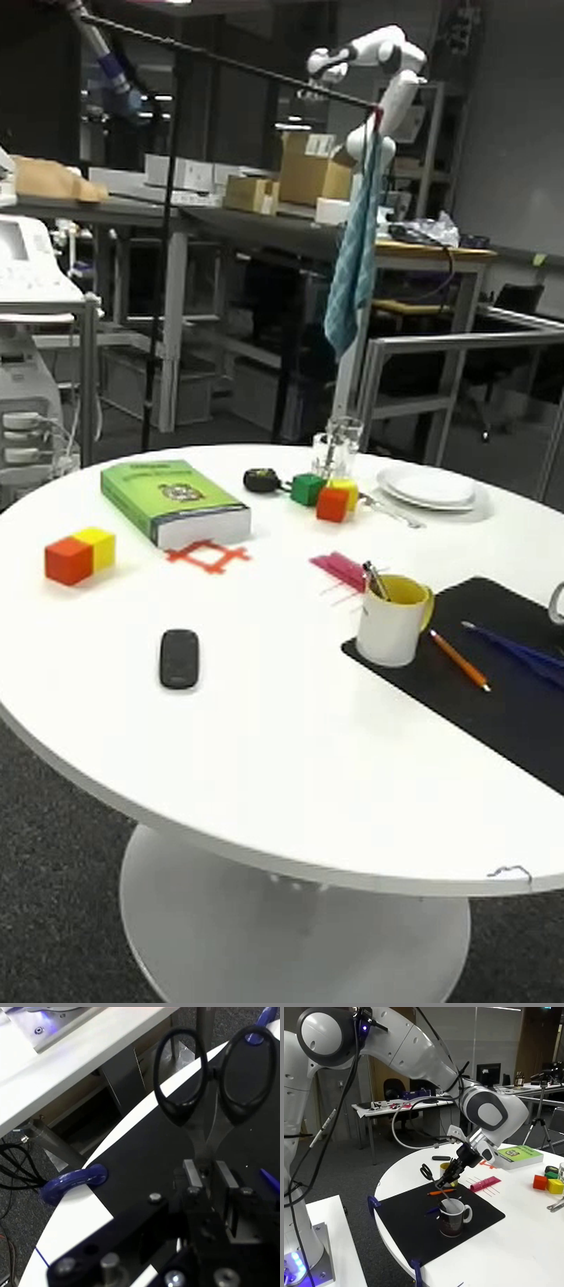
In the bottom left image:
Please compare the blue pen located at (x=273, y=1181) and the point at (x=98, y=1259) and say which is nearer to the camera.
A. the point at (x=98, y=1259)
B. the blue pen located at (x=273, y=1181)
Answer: A
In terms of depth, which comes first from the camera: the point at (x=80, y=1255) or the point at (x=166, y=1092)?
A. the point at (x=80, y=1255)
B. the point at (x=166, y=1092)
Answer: A
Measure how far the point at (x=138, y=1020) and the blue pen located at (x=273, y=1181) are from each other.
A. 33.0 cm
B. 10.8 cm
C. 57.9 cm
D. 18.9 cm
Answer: A
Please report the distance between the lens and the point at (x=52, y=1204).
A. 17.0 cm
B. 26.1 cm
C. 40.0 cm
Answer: C
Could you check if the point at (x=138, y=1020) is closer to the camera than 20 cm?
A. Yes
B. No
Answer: B
